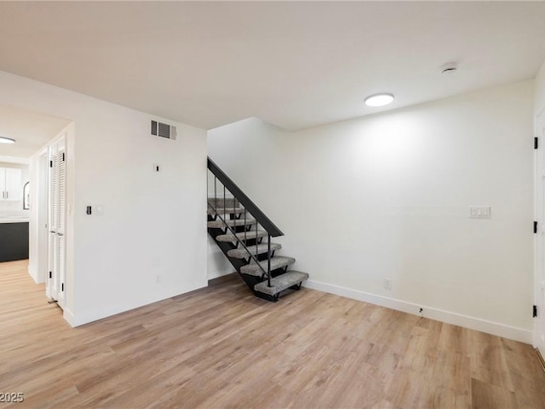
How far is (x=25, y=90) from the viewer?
2.25m

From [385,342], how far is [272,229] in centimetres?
173

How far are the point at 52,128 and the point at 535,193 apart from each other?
16.5 feet

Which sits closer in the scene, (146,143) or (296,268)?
(146,143)

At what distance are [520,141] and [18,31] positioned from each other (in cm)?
410

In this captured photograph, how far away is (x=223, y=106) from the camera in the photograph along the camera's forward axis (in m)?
2.87

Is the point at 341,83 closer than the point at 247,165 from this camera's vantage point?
Yes

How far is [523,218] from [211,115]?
3523mm

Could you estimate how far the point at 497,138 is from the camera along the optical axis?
7.72 feet

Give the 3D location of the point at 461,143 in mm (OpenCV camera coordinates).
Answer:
(1991, -647, 2538)

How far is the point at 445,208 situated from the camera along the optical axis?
8.64 feet

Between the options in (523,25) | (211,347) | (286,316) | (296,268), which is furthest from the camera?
(296,268)

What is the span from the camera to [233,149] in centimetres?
475

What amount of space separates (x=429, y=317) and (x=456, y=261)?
72cm

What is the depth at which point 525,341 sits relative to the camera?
222 cm

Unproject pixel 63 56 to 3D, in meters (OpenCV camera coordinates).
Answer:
(-1.64, -1.16, 1.93)

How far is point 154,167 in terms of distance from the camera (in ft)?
10.5

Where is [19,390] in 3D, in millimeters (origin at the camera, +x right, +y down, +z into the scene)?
(-1756, 1291, 1716)

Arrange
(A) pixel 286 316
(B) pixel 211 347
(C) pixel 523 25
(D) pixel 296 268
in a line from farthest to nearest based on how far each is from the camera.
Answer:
(D) pixel 296 268 → (A) pixel 286 316 → (B) pixel 211 347 → (C) pixel 523 25

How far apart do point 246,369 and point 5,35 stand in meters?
2.94

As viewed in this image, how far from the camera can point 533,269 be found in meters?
2.19

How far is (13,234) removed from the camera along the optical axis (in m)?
5.54

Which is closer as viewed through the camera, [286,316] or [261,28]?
[261,28]
